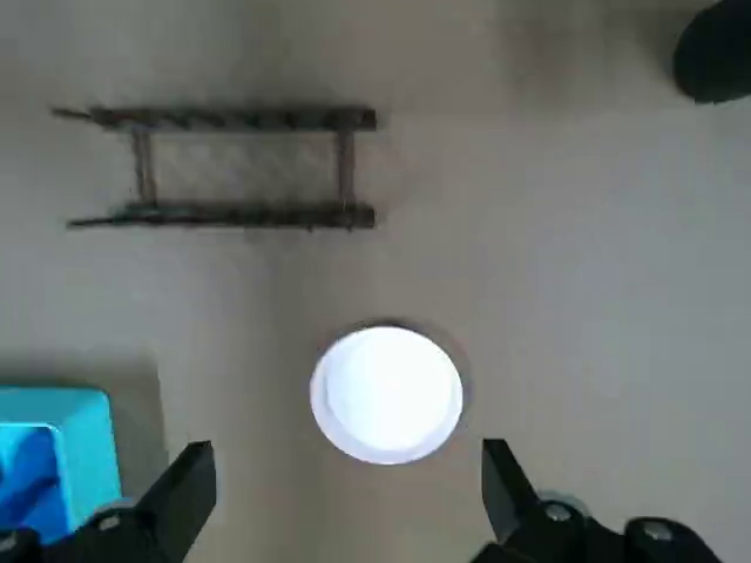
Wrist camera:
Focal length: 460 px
In a left-right mirrored copy of this photo, which side shows the dish rack at [229, 168], right or left?
right
Is the claim 'the dish rack at [229, 168] is not on the right side of the photo' correct?
yes
